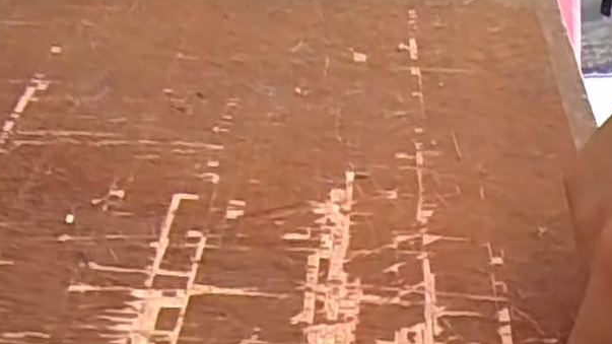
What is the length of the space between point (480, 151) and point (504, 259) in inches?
2.33

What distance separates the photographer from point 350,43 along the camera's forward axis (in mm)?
385

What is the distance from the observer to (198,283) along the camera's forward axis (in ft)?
0.887

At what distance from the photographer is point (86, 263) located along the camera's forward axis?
27.8cm

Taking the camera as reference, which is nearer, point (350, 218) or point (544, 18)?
point (350, 218)

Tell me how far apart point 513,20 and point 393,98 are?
0.102 metres

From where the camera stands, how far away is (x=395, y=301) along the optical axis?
26.1cm

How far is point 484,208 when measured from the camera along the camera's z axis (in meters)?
0.294

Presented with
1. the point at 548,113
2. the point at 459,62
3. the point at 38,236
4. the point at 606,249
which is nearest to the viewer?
the point at 606,249

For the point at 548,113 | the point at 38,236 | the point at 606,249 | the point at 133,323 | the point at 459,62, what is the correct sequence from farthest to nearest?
the point at 459,62
the point at 548,113
the point at 38,236
the point at 133,323
the point at 606,249

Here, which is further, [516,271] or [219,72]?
[219,72]

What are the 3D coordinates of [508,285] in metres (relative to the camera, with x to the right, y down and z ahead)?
(0.072, 0.041, 0.265)

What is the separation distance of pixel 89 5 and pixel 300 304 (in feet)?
0.797

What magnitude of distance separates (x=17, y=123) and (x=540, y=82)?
0.240m

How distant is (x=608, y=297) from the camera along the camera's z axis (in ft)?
0.650

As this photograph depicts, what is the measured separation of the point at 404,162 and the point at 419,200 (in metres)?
0.023

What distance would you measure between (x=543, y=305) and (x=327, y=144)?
11.7 centimetres

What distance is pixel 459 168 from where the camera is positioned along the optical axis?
12.25 inches

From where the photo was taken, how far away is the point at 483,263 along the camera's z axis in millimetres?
273

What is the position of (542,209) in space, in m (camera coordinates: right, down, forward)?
(0.093, 0.015, 0.292)

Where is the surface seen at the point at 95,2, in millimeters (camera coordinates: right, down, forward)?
(-116, -94, 429)

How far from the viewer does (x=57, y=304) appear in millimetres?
266

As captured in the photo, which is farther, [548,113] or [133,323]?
[548,113]
